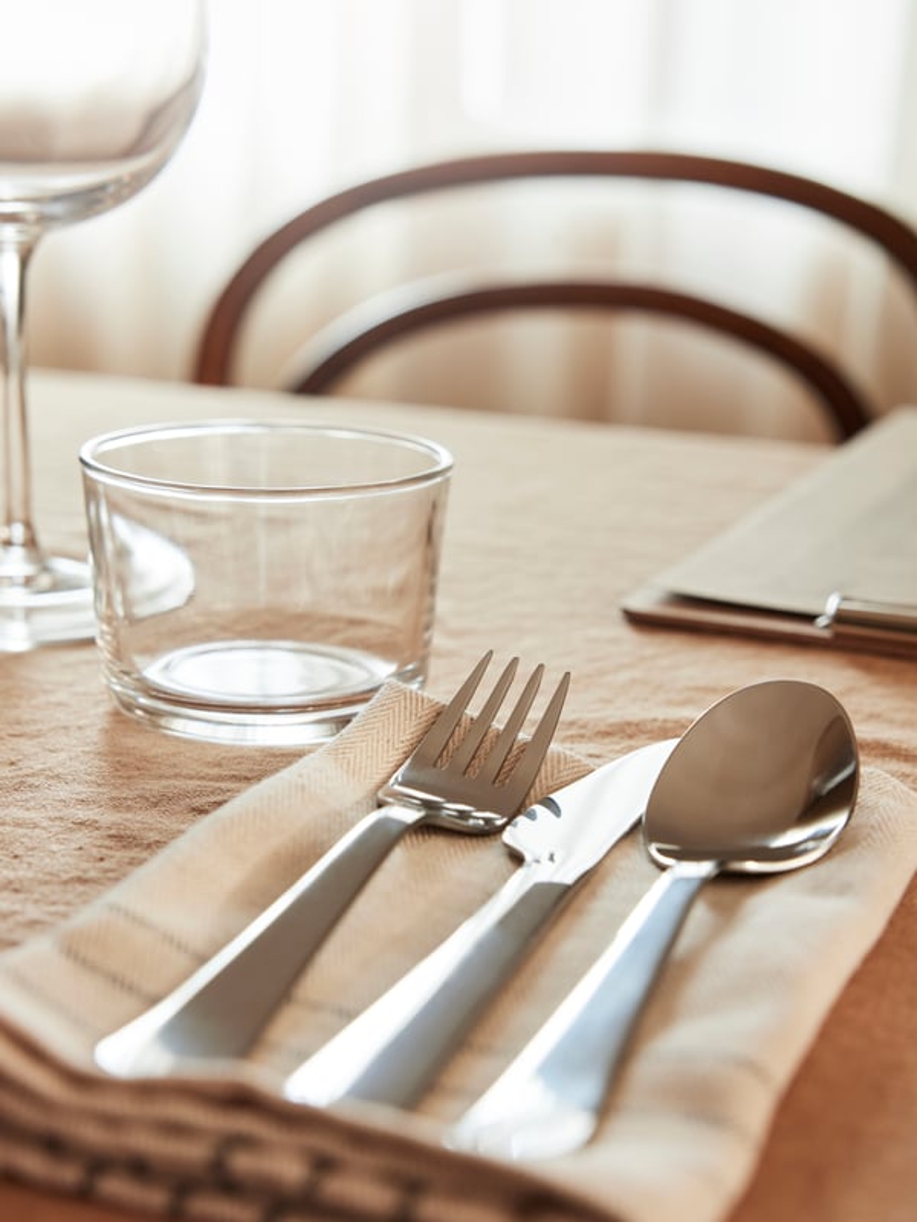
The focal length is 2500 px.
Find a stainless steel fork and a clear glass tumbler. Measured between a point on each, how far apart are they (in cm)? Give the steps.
Stainless steel fork: pixel (338, 882), depth ≈ 49.7 cm
Clear glass tumbler: pixel (260, 573), depth ≈ 61.5 cm
Difference in the image plane ≈ 6.8 cm
Depth difference = 61.5 − 49.7 = 11.8 cm
Total distance = √(difference in the image plane² + depth difference²) = √(6.8² + 11.8²) = 13.6 cm
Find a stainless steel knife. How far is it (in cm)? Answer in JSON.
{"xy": [479, 944], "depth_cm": 47.5}
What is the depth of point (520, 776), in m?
0.556
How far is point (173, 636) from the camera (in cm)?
62.5
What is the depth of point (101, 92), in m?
0.679
